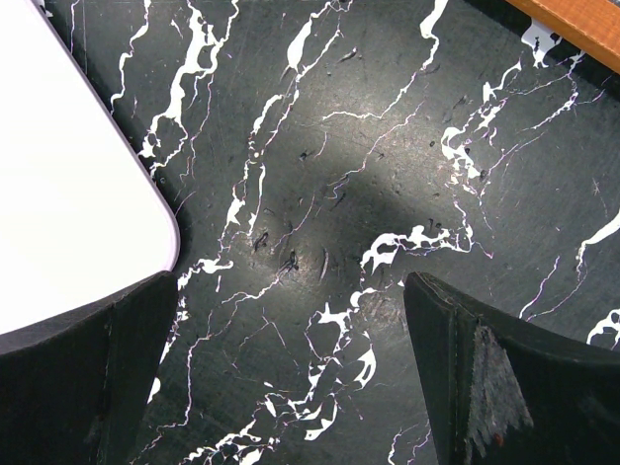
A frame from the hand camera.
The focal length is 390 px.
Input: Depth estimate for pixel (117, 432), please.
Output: 100 millimeters.
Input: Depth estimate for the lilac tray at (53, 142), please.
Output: 241 millimeters.
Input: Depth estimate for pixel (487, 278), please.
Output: 223 millimeters.
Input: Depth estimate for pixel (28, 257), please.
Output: 257 millimeters.
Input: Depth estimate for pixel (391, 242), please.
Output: 227 millimeters.
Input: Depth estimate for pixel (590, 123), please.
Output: 203 millimeters.
